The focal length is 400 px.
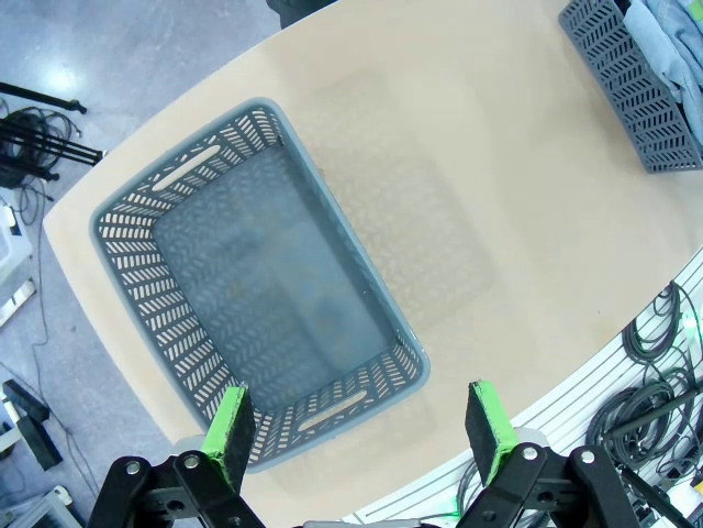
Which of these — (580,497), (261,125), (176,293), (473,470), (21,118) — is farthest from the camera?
(21,118)

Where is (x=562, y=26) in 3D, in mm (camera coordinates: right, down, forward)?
(312, -349, 447)

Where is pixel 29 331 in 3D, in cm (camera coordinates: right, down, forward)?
(-143.5, 29.6, 134.3)

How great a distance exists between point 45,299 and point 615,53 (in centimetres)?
195.0

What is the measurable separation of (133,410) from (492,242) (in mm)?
1534

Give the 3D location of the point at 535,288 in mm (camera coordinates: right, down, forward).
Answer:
(239, 30, 474)

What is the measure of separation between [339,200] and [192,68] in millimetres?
1199

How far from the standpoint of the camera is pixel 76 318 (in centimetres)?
134.7

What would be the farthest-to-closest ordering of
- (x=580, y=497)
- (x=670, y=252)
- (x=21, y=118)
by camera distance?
(x=21, y=118), (x=670, y=252), (x=580, y=497)

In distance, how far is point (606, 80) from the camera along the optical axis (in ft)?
1.438

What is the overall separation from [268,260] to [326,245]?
7.0cm

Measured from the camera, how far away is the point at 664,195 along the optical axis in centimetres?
47.0

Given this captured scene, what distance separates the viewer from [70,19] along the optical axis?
1239 mm

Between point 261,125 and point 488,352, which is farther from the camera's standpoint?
point 488,352

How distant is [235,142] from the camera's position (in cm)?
38.5

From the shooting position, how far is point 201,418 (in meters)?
0.349

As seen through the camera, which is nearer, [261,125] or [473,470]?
[261,125]

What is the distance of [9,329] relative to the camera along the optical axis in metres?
1.338

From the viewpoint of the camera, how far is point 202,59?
127.9 cm

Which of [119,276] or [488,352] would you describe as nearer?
[119,276]

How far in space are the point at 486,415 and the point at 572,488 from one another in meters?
0.036

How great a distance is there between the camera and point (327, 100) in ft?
1.483

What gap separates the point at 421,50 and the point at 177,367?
467 mm
